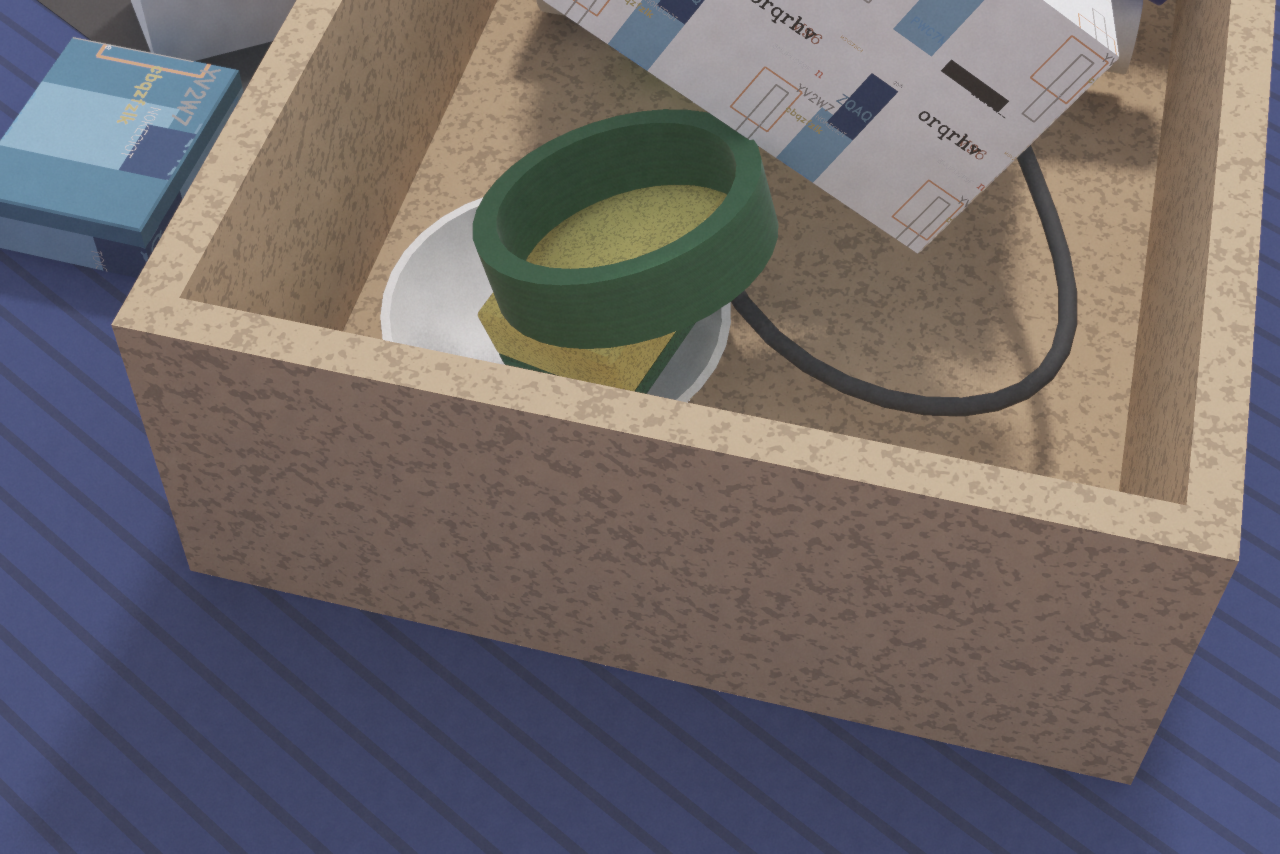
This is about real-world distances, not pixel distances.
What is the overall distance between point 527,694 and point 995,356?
0.209m

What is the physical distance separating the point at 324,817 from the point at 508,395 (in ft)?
0.482

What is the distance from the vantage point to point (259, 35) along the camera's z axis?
74.7 centimetres

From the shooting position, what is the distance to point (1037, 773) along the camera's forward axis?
555mm

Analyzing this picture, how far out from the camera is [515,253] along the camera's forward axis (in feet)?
1.922

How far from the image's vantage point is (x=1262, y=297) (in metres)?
0.674

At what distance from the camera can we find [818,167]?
570 mm

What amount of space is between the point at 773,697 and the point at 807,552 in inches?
3.17

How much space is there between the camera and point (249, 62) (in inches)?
29.29

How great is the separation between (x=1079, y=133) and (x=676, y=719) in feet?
0.992

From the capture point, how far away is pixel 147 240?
65.6cm

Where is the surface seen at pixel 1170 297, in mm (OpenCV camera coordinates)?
(168, -41, 586)

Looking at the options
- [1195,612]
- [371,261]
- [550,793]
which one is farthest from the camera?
[371,261]

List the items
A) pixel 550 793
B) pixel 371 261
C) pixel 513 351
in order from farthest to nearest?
1. pixel 371 261
2. pixel 513 351
3. pixel 550 793

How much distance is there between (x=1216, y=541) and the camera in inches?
18.15

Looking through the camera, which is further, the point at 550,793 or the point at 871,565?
the point at 550,793

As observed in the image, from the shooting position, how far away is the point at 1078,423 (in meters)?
0.632

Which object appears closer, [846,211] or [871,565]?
[871,565]

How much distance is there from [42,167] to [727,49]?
0.270 m

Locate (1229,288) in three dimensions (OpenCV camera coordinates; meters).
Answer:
(0.163, -0.038, 0.513)

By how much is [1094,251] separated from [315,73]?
293 millimetres

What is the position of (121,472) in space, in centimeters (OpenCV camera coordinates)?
(-17.3, 1.5, 61.9)

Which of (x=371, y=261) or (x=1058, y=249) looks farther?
(x=371, y=261)
